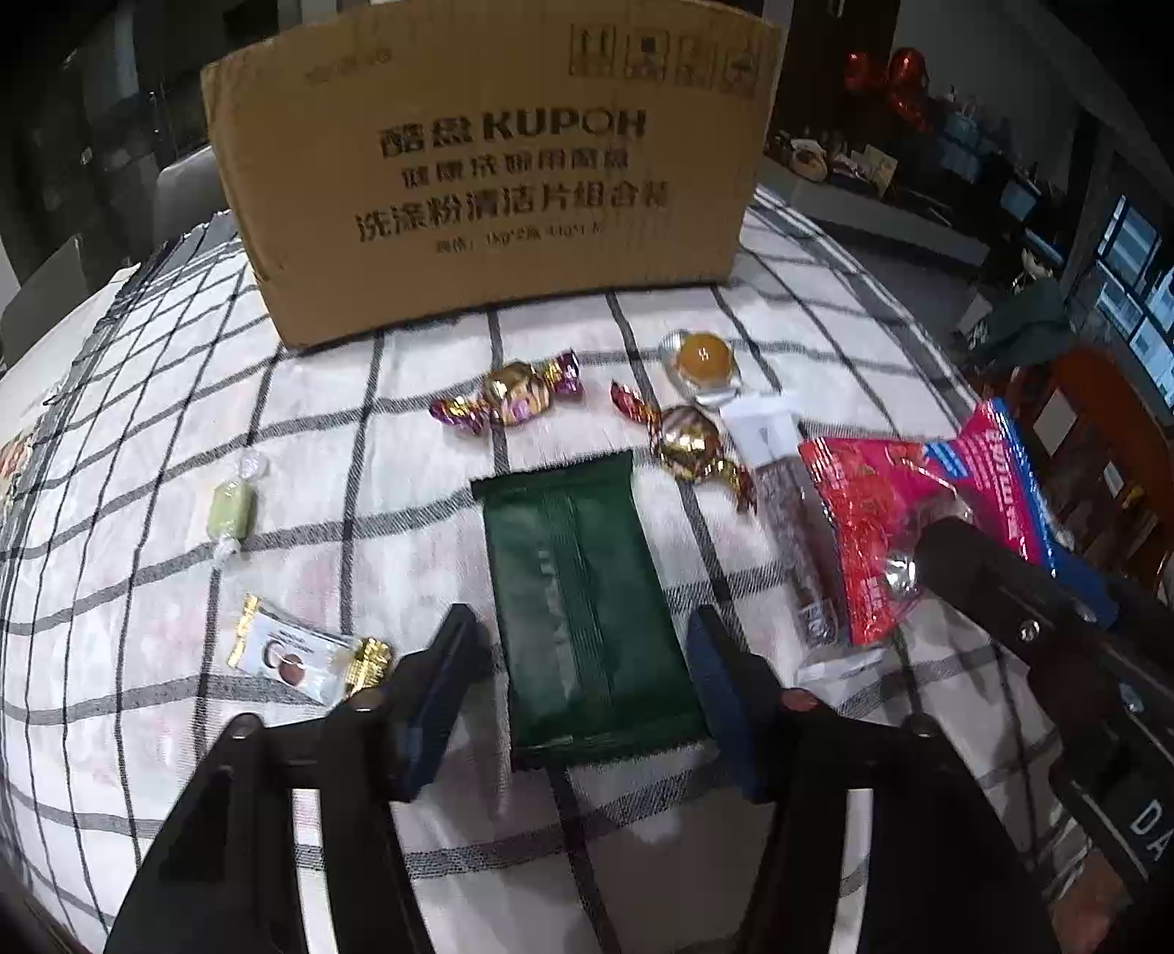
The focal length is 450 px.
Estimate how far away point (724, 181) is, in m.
0.165
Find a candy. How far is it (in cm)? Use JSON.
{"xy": [511, 395], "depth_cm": 15.4}
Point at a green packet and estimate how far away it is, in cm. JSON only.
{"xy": [601, 684], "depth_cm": 11.1}
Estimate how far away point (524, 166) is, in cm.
14.2
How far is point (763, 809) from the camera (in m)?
0.100
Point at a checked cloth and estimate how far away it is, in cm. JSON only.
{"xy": [352, 425], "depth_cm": 16.5}
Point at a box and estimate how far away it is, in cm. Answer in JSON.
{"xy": [413, 157], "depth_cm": 12.5}
